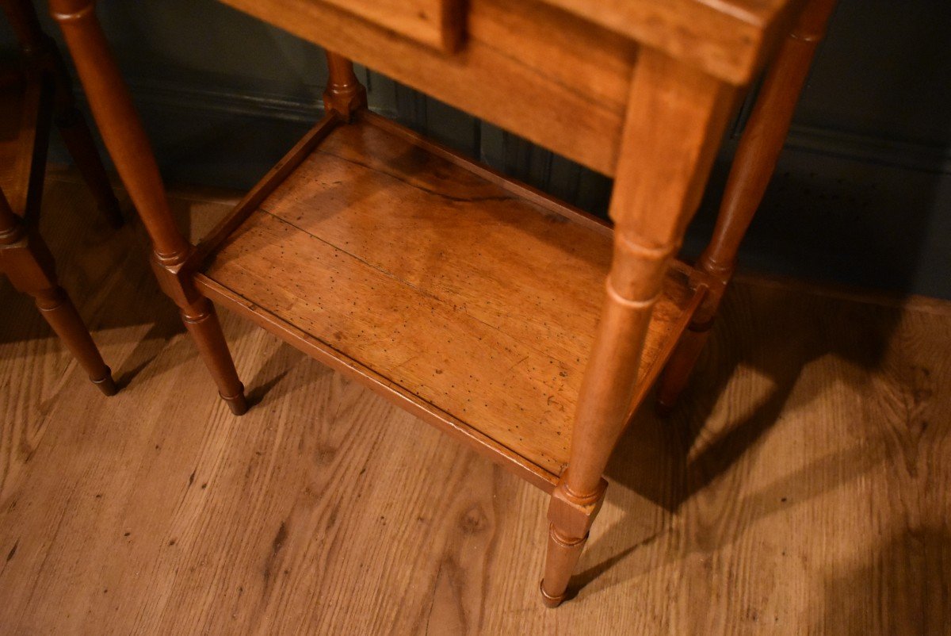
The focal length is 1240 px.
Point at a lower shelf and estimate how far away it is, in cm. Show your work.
Location: (436, 285)
Edges: (253, 205), (652, 381)
Size in the image = √((652 - 253)² + (381 - 205)²) = 436 px
Physical size ≈ 42.0 cm
Depth = focal length × physical size / size in the image = 1240 × 42.0 / 436 = 119.4 cm
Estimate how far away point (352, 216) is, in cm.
124.5
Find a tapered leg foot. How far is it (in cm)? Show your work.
Location: (567, 537)
Edges: (548, 607), (601, 479)
Size in the image = √((601 - 548)² + (607 - 479)²) = 139 px
Physical size ≈ 12.6 cm
Depth = focal length × physical size / size in the image = 1240 × 12.6 / 139 = 112.4 cm
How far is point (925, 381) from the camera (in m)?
1.462
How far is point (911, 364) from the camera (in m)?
1.477
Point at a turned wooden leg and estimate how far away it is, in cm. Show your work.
Location: (632, 279)
Edges: (552, 603), (685, 70)
Size in the image = √((685 - 552)² + (603 - 70)²) = 549 px
Physical size ≈ 36.3 cm
Depth = focal length × physical size / size in the image = 1240 × 36.3 / 549 = 82.0 cm
